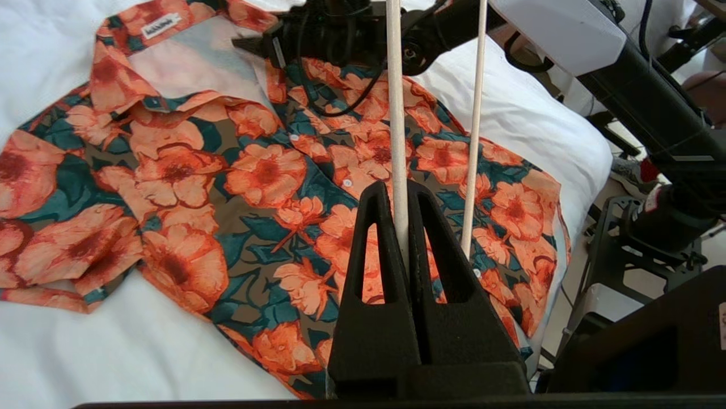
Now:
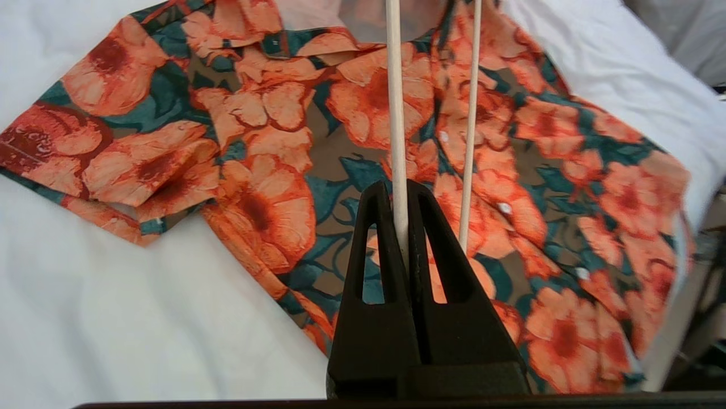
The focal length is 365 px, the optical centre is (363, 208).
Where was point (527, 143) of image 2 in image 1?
[425, 174]
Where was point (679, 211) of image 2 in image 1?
[557, 216]
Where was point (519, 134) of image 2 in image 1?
[420, 167]
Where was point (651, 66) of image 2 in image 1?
[529, 103]
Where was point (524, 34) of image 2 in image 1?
[419, 87]
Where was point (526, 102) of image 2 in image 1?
[422, 141]
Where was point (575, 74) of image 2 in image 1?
[466, 115]
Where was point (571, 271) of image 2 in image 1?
hidden
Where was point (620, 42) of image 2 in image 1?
[503, 86]
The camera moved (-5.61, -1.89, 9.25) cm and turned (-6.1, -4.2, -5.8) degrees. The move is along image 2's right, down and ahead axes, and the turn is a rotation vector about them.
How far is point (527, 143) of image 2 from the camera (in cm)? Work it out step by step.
In image 1: (425, 174)
Lens distortion: small
Corrected for the turn = (425, 174) rotated by (6.1, 4.2, 5.8) degrees = (459, 142)
Disparity in x = 459 − 527 = -68 px
Pixels from centre = 459 − 363 = 96 px
Depth = (focal length × move right − pixels from centre × move ahead) ÷ disparity = (365 × (-5.61) − 96 × 9.25) ÷ (-68) = (-2047.65 − 888) ÷ (-68) = -2935.65 ÷ (-68) = 43.2 cm
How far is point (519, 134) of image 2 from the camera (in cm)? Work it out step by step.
In image 1: (420, 167)
Lens distortion: small
Corrected for the turn = (420, 167) rotated by (6.1, 4.2, 5.8) degrees = (455, 134)
Disparity in x = 455 − 519 = -64 px
Pixels from centre = 455 − 363 = 92 px
Depth = (focal length × move right − pixels from centre × move ahead) ÷ disparity = (365 × (-5.61) − 92 × 9.25) ÷ (-64) = (-2047.65 − 851) ÷ (-64) = -2898.65 ÷ (-64) = 45.3 cm
